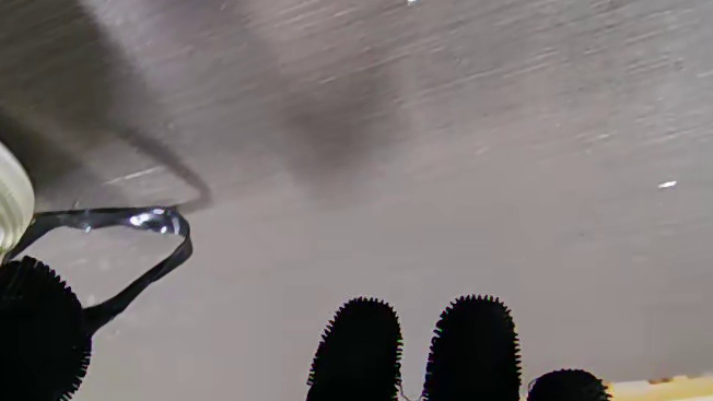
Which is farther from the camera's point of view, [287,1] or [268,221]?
[268,221]

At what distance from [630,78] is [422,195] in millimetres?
66

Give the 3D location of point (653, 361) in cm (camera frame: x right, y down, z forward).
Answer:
(18.7, 10.4, 40.6)

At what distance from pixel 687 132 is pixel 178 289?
192mm

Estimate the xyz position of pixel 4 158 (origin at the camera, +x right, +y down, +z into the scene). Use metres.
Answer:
(-0.089, -0.011, 0.141)

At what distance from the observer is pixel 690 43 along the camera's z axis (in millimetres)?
153

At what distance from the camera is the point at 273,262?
237mm

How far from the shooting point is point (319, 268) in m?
0.245

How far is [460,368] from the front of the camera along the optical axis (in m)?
0.102

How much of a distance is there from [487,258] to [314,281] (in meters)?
0.071

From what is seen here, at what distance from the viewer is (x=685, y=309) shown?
1.070 ft

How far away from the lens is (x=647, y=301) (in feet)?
1.012

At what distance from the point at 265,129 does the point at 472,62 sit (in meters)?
0.055

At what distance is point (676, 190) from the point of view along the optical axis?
0.214 m

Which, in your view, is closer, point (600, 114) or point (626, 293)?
point (600, 114)

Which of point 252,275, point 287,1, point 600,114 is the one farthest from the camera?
point 252,275

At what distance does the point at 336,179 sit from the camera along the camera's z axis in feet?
0.613

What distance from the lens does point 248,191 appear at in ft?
0.617

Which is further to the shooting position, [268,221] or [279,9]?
[268,221]

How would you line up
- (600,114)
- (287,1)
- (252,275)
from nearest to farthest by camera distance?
(287,1), (600,114), (252,275)

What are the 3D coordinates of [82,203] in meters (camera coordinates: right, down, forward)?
(-0.089, 0.001, 0.183)

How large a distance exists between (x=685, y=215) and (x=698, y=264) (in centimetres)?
5.6
